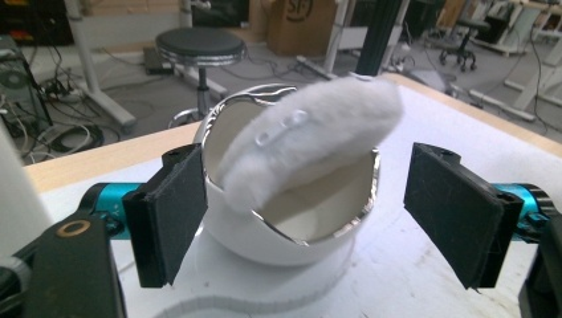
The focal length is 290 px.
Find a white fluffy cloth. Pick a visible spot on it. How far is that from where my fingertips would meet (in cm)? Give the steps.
Where the fingertips would meet: pixel (307, 175), depth ~ 11.2 cm
White fluffy cloth: pixel (325, 126), depth ~ 13.4 cm
Ahead = object depth - fingertip depth = 13.4 - 11.2 = 2.2 cm
Right of the fingertips ~ 1.1 cm
Down from the fingertips ~ -2.1 cm
Total distance = sqrt(ahead**2 + right**2 + down**2) = sqrt(2.2**2 + 1.1**2 + (-2.1)**2) = 3.2 cm
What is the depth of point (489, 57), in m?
3.71
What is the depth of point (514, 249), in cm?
27.4
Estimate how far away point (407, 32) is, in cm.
367.5
